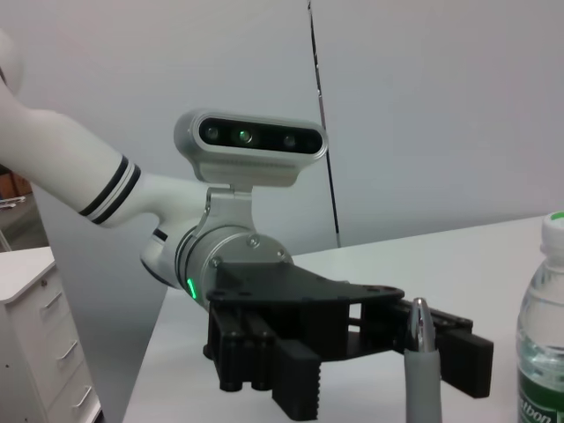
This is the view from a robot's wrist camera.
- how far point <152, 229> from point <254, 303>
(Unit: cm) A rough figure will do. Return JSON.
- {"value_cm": 55}
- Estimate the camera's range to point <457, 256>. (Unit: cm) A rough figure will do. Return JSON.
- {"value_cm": 68}
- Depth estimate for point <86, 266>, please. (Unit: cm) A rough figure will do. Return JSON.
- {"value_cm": 77}
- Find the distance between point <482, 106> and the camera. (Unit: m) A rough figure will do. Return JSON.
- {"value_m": 0.73}
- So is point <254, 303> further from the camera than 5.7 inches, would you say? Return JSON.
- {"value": true}
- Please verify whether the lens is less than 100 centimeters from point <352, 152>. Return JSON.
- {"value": true}
